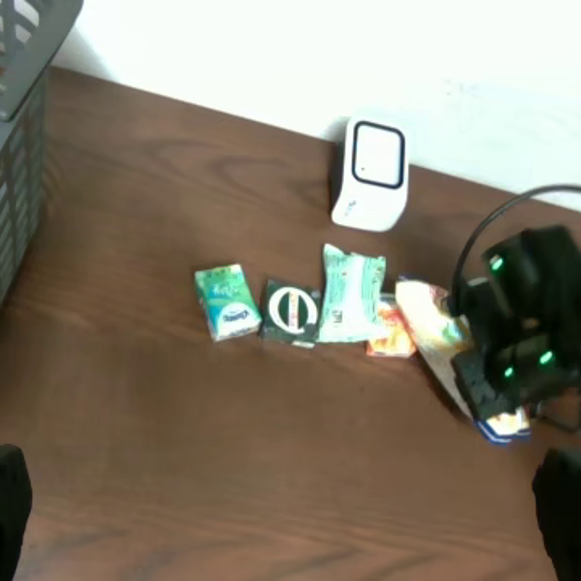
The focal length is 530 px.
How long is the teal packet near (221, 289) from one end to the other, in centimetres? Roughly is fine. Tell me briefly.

Along its longest axis, the teal packet near (221, 289) measures 8 centimetres.

